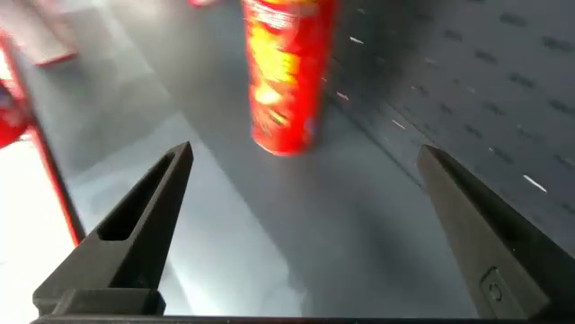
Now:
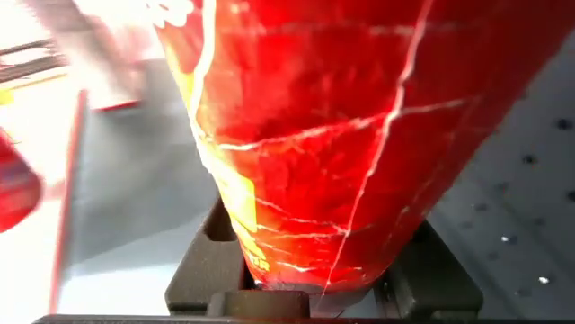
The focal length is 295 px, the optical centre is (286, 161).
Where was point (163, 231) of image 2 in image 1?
[130, 145]
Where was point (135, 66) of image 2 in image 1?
[60, 18]
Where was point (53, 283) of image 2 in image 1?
[57, 193]
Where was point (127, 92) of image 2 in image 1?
[62, 44]
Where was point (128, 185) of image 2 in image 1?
[90, 119]
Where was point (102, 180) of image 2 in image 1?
[66, 119]
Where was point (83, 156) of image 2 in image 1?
[39, 104]
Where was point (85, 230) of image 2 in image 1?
[67, 156]
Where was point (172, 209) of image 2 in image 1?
[133, 129]
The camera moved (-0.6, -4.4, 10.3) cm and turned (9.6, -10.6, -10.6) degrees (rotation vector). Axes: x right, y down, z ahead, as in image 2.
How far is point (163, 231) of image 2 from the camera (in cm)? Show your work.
In image 1: (130, 145)
Lens distortion: small
Without the rotation = (130, 145) rotated by (-9.6, 10.6, 10.6) degrees = (195, 172)
Disparity in y = 172 - 231 = -59 px
Pixels from centre = 172 - 161 = 11 px
Depth = (focal length × move down - pixels from centre × move ahead) / disparity = (295 × (-4.4) - 11 × 10.3) / (-59) = (-1298 - 113.3) / (-59) = -1411.3 / (-59) = 23.9 cm
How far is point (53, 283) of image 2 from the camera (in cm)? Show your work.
In image 1: (57, 193)
Lens distortion: small
Without the rotation = (57, 193) rotated by (-9.6, 10.6, 10.6) degrees = (125, 203)
Disparity in y = 203 - 283 = -80 px
Pixels from centre = 203 - 161 = 42 px
Depth = (focal length × move down - pixels from centre × move ahead) / disparity = (295 × (-4.4) - 42 × 10.3) / (-80) = (-1298 - 432.6) / (-80) = -1730.6 / (-80) = 21.6 cm
